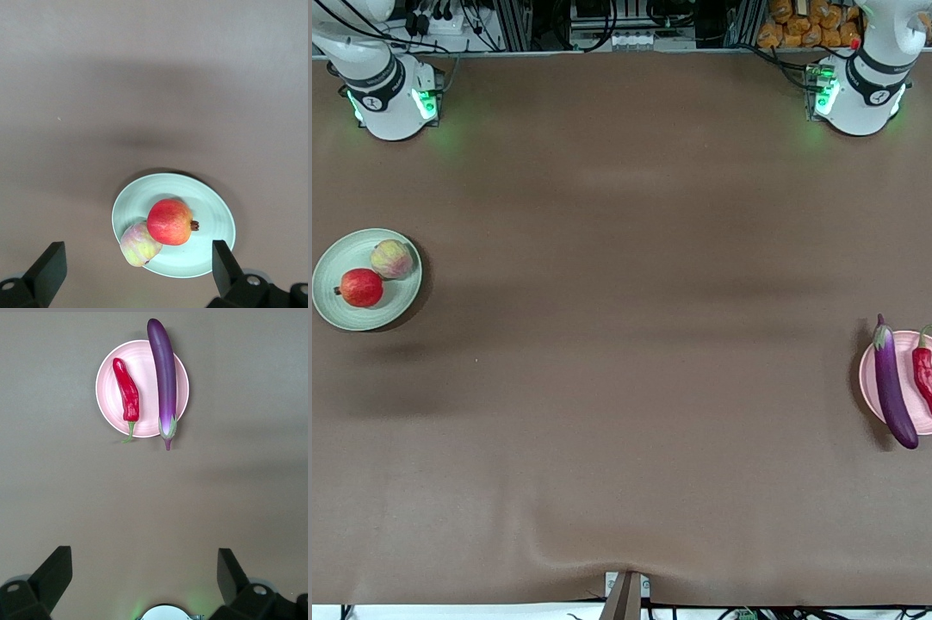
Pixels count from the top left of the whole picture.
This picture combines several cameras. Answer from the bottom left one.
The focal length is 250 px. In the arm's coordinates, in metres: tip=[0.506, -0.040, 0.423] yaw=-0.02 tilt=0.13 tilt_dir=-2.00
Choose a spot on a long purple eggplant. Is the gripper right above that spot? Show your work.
Long purple eggplant: at (164, 370)
Where the gripper would land: (165, 457)
Offset right in the picture ≈ 0.002 m
Offset up in the picture ≈ 0.180 m
Picture right, in the arm's axes = (cos(yaw), sin(yaw)) = (cos(-0.02), sin(-0.02)) = (1.000, -0.020)
Picture up, in the arm's axes = (-sin(yaw), cos(yaw)) = (0.020, 1.000)
Move = offset right × picture right + offset up × picture up = 0.002 × (1.000, -0.020) + 0.180 × (0.020, 1.000) = (0.006, 0.180) m
Goal = tip + move = (0.506, -0.040) + (0.006, 0.180) = (0.512, 0.140) m
Length of the move = √(0.006² + 0.180²) = 0.180 m
Lined up (within 0.02 m)? 0.180 ≥ 0.02, so no
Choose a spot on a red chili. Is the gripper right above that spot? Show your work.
Red chili: at (126, 391)
Where the gripper would land: (165, 457)
Offset right in the picture ≈ -0.076 m
Offset up in the picture ≈ 0.145 m
Picture right, in the arm's axes = (cos(yaw), sin(yaw)) = (cos(-0.02), sin(-0.02)) = (1.000, -0.020)
Picture up, in the arm's axes = (-sin(yaw), cos(yaw)) = (0.020, 1.000)
Move = offset right × picture right + offset up × picture up = -0.076 × (1.000, -0.020) + 0.145 × (0.020, 1.000) = (-0.073, 0.147) m
Goal = tip + move = (0.506, -0.040) + (-0.073, 0.147) = (0.433, 0.107) m
Length of the move = √((-0.073)² + 0.147²) = 0.164 m
Lined up (within 0.02 m)? 0.164 ≥ 0.02, so no
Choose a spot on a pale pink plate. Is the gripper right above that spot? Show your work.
Pale pink plate: at (107, 398)
Where the gripper would land: (165, 457)
Offset right in the picture ≈ -0.124 m
Offset up in the picture ≈ 0.134 m
Picture right, in the arm's axes = (cos(yaw), sin(yaw)) = (cos(-0.02), sin(-0.02)) = (1.000, -0.020)
Picture up, in the arm's axes = (-sin(yaw), cos(yaw)) = (0.020, 1.000)
Move = offset right × picture right + offset up × picture up = -0.124 × (1.000, -0.020) + 0.134 × (0.020, 1.000) = (-0.121, 0.136) m
Goal = tip + move = (0.506, -0.040) + (-0.121, 0.136) = (0.385, 0.096) m
Length of the move = √((-0.121)² + 0.136²) = 0.182 m
Lined up (within 0.02 m)? 0.182 ≥ 0.02, so no
